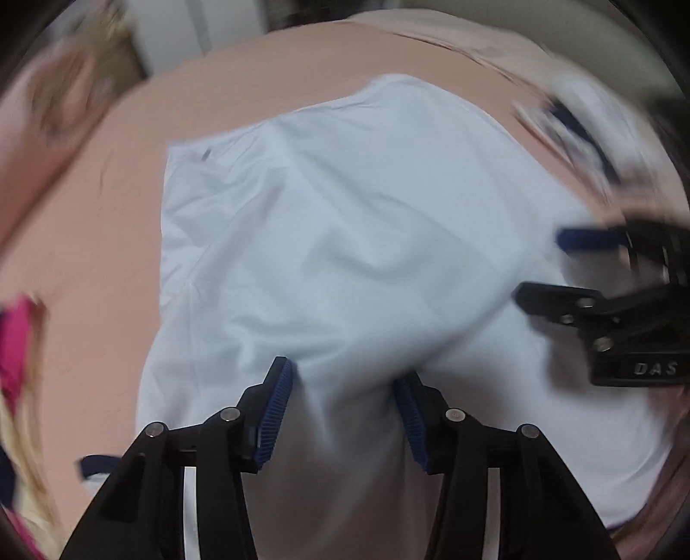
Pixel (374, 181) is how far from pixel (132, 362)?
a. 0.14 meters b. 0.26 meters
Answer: b
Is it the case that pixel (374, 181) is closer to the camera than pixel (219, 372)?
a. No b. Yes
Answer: a
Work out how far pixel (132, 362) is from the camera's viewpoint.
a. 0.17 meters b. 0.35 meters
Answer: a
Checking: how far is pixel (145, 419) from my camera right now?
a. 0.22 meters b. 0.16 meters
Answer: b
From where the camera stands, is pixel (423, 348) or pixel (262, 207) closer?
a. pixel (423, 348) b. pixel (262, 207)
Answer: a
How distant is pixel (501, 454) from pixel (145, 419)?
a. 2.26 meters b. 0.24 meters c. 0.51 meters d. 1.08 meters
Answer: b
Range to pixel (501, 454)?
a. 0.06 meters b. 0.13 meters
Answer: a
